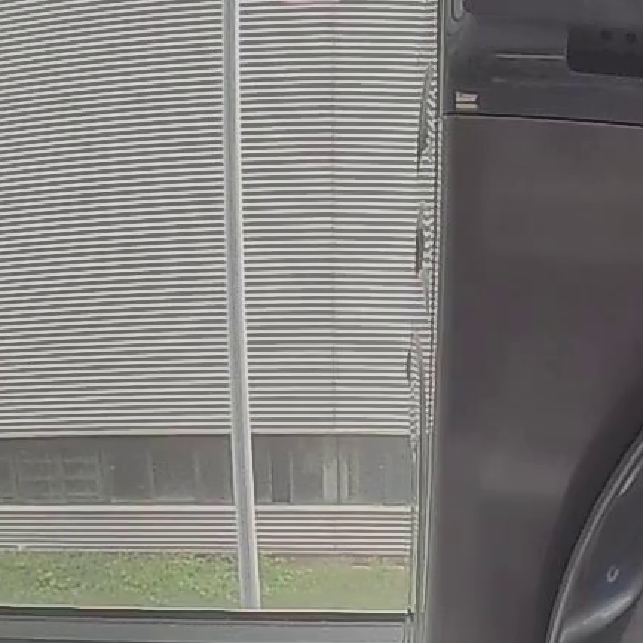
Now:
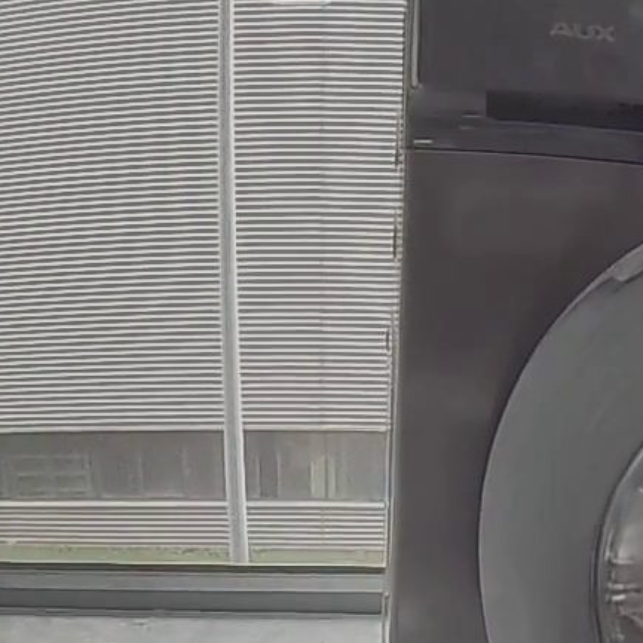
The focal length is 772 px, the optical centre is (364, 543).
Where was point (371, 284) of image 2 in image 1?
[389, 301]
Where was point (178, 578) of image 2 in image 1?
[172, 626]
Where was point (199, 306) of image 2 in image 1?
[191, 321]
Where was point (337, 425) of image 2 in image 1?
[350, 456]
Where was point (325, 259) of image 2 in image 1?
[338, 268]
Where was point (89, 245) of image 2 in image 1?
[65, 253]
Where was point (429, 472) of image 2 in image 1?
[477, 583]
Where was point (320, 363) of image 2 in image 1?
[329, 385]
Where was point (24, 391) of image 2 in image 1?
out of view
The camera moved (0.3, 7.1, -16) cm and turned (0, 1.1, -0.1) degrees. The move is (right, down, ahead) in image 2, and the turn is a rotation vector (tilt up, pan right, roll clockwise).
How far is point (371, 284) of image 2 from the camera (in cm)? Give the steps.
Same point in image 1: (389, 301)
Lens distortion: too large to triangulate
Estimated depth: about 121.9 cm
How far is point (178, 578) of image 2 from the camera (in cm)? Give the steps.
Same point in image 1: (172, 626)
Lens distortion: small
Without the rotation = (172, 626) rotated by (0, -1.1, 0.1) degrees = (156, 626)
Parallax in y = 626 - 578 = 48 px
Pixels from centre = 626 - 543 = 83 px
Depth = (focal length * move down - pixels from centre * move ahead) / parallax = (772 * 7.1 - 83 * (-16)) / 48 = (5481.2 - (-1328)) / 48 = 6809.2 / 48 = 141.9 cm
